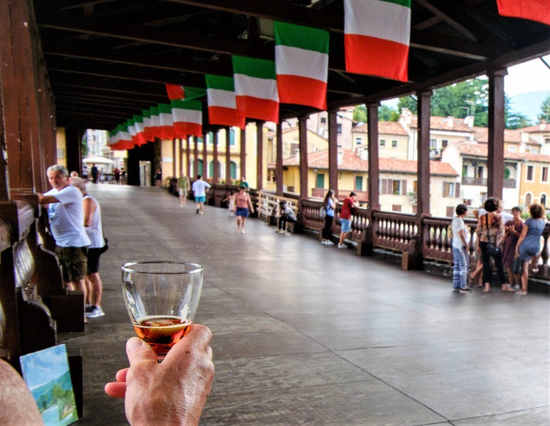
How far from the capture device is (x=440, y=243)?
994 cm

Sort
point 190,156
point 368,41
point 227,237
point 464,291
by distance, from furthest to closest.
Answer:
point 190,156
point 227,237
point 464,291
point 368,41

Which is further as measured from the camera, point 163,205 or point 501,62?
point 163,205

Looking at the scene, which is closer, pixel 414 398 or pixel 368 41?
pixel 414 398

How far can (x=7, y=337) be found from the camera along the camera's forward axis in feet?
10.3

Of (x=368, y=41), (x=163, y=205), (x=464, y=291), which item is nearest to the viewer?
(x=368, y=41)

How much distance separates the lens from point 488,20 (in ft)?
27.8

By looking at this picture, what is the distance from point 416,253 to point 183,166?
31.3 m

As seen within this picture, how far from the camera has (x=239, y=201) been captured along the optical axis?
1426 cm

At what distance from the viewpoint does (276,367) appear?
167 inches

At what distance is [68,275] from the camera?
5.52m

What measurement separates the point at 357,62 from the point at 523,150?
1683 inches

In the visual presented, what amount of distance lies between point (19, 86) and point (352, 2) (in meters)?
4.11

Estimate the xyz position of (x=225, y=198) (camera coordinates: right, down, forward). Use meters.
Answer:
(-2.37, -0.69, 23.72)

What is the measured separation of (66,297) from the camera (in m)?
5.04

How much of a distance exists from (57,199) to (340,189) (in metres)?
44.0

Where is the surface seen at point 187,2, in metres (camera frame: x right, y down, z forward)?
(-1.38, -3.31, 7.75)

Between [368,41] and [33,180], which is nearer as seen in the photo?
[33,180]

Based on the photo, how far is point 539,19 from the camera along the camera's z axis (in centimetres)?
484

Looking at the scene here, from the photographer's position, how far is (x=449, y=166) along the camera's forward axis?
149 ft

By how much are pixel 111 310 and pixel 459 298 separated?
16.1ft

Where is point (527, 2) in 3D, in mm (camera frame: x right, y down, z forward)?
(2456, -2045, 4809)

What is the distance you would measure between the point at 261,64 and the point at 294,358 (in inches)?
279
